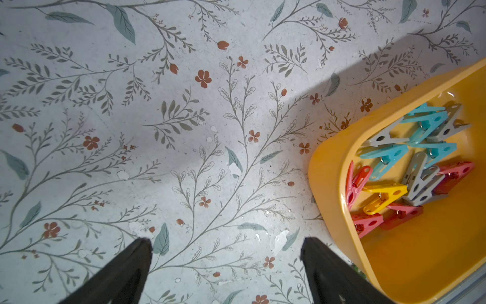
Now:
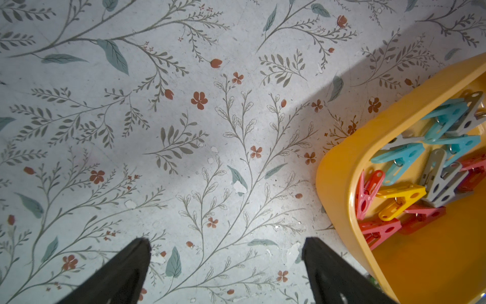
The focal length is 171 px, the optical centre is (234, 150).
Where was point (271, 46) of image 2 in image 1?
[276, 36]
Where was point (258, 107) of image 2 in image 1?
[259, 93]
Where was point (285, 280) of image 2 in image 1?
[272, 266]
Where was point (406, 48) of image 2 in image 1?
[397, 56]
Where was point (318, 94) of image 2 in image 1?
[317, 88]
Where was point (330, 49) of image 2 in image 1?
[331, 48]
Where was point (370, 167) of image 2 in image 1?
[358, 162]
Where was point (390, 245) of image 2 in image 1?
[372, 238]
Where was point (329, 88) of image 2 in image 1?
[327, 83]
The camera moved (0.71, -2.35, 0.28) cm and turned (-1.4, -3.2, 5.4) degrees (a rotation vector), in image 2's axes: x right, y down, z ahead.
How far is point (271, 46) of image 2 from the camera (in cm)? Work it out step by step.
Match in image 1: (276, 36)
Lens distortion: small, but non-square pixels can throw off triangulation
Depth by eye ≈ 17.8 cm
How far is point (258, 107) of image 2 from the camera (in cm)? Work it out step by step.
Match in image 1: (259, 93)
Lens distortion: small
With the camera's turn undone = (259, 93) rotated by (1.4, 3.2, -5.4) degrees = (263, 85)
Parallax in y = 85 - 107 = -22 px
Pixels from centre = 85 - 150 = -65 px
Depth = (focal length · move down - pixels from centre · move ahead) / parallax = (171 · (-2.35) - (-65) · 0.28) / (-22) = (-401.85 - (-18.2)) / (-22) = -383.65 / (-22) = 17.4 cm
